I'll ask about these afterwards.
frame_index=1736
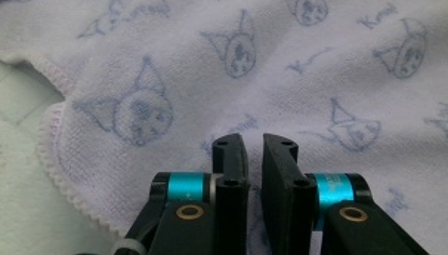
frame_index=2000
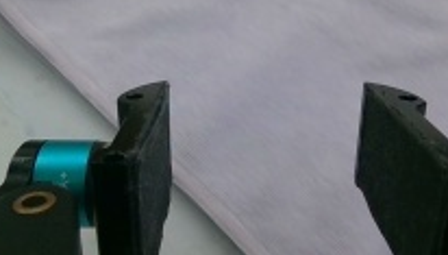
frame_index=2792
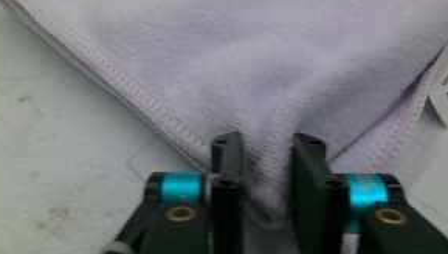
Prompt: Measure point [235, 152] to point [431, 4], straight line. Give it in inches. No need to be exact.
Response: 3 in

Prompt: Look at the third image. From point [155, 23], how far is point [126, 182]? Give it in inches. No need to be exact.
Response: 2 in

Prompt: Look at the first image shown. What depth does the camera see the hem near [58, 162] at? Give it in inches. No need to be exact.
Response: 4 in

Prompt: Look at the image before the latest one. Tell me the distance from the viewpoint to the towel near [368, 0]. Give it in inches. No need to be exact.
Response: 9 in

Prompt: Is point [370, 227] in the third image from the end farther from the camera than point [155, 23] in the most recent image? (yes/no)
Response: no

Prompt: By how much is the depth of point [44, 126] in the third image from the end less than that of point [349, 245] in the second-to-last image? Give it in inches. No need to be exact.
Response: 3 in

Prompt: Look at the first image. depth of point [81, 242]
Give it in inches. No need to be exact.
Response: 4 in

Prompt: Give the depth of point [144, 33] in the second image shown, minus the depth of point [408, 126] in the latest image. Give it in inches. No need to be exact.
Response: 5 in

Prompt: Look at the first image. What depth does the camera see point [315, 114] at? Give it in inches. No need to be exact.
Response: 5 in

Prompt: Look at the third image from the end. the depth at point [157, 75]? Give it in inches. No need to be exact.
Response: 4 in

